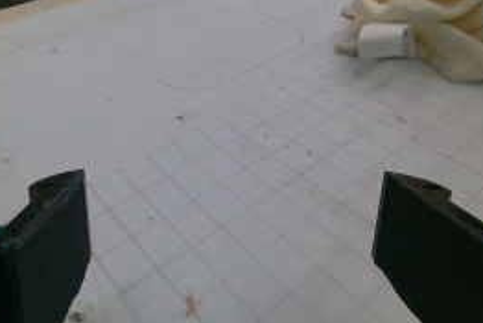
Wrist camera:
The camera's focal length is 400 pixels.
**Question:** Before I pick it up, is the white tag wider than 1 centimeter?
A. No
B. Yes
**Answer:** B

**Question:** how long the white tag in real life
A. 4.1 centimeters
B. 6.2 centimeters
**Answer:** A

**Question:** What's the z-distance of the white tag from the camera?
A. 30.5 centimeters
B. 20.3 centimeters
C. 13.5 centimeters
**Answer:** A

